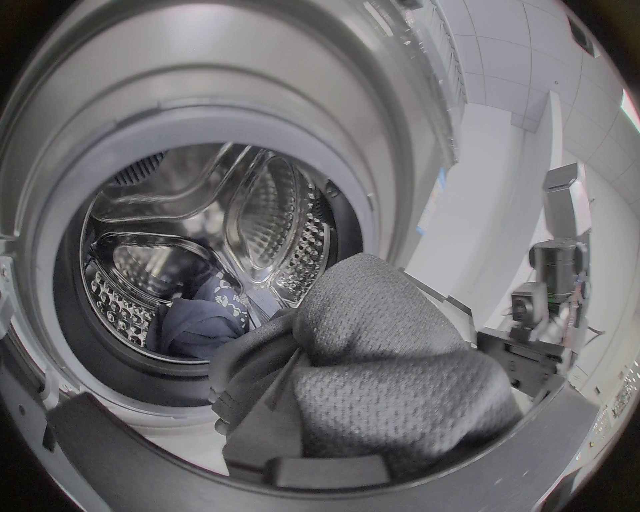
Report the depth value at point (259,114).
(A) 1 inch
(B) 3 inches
(B) 3 inches
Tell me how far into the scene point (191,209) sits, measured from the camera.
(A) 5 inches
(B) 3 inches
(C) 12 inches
(C) 12 inches
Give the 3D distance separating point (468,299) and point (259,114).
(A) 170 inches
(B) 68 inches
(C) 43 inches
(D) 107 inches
(D) 107 inches
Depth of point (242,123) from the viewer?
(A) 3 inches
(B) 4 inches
(A) 3 inches
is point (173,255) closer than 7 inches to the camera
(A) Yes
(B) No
(B) No
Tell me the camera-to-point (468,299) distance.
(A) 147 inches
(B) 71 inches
(B) 71 inches
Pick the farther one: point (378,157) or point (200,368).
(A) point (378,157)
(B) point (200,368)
(B) point (200,368)
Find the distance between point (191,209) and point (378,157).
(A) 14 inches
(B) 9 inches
(A) 14 inches
